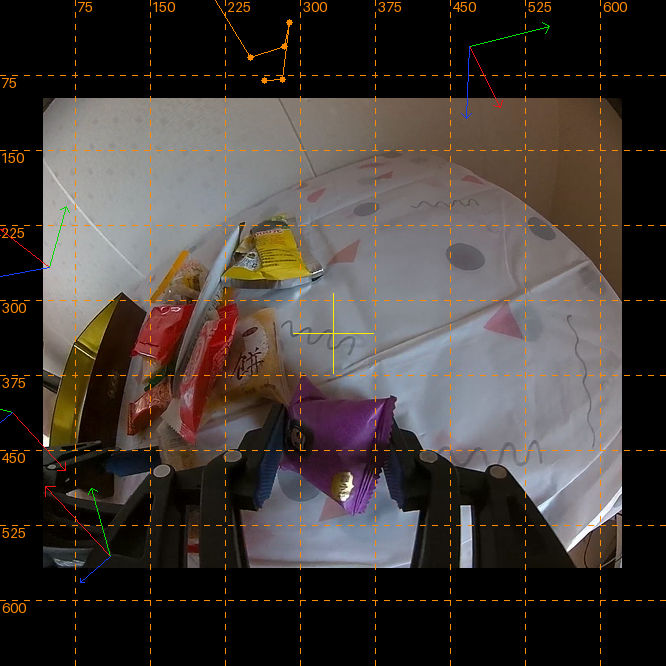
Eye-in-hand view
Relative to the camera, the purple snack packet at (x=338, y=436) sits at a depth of ninety-one millimetres.
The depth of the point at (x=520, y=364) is one hundred four millimetres.
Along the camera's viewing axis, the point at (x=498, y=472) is sixty-two millimetres out.
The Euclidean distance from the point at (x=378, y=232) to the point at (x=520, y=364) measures one hundred forty-eight millimetres.
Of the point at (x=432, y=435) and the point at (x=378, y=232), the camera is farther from the point at (x=378, y=232).
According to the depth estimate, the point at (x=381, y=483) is ninety-eight millimetres from the camera.
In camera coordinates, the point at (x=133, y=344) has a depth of two hundred thirty-eight millimetres.
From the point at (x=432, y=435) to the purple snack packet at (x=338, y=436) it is forty-eight millimetres.
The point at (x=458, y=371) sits one hundred fifteen millimetres from the camera.
